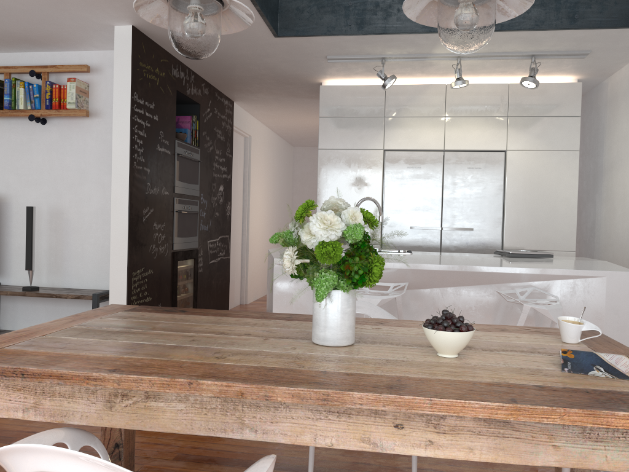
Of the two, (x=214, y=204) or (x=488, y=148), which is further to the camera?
(x=214, y=204)

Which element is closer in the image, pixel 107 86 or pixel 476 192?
pixel 107 86

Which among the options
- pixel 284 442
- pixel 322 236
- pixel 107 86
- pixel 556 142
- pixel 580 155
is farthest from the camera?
pixel 580 155

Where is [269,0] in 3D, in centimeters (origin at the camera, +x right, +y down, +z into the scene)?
(-31, -165, 383)

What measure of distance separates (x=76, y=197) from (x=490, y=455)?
4307mm

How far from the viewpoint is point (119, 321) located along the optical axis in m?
1.91

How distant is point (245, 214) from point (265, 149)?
1227mm

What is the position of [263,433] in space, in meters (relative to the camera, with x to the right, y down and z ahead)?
(-0.12, 0.46, 1.26)

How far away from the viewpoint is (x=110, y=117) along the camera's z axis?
4594 mm

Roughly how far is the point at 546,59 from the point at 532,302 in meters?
2.35

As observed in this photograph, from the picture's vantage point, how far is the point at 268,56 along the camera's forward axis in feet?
15.2

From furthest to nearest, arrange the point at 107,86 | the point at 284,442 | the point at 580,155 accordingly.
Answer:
the point at 580,155, the point at 107,86, the point at 284,442

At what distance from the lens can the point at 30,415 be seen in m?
1.35

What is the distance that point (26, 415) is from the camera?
1.35 metres

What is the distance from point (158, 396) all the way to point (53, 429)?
0.87 feet

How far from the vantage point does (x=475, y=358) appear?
1505 millimetres

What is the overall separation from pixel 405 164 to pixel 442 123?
0.51 meters

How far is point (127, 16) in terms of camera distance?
381cm

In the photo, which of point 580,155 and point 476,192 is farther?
point 580,155

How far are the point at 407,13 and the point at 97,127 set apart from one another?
3636 millimetres

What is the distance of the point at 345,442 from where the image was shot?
4.03 feet

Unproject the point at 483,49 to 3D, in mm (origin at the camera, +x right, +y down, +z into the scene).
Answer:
(1329, -1470, 4295)

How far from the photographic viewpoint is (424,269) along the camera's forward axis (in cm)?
328
